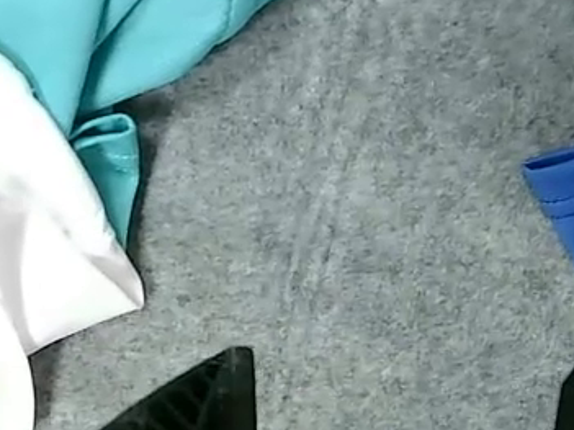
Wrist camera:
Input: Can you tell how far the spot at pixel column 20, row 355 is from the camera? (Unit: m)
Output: ~0.241 metres.
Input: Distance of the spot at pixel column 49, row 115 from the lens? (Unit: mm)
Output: ~213 millimetres.
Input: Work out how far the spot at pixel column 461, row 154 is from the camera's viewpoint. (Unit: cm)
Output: ~23.6 centimetres.
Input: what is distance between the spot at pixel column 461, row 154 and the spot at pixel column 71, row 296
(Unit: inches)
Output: ~5.3 inches.
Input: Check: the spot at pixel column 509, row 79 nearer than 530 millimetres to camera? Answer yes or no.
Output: Yes.
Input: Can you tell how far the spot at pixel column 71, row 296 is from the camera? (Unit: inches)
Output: ~9.6 inches.
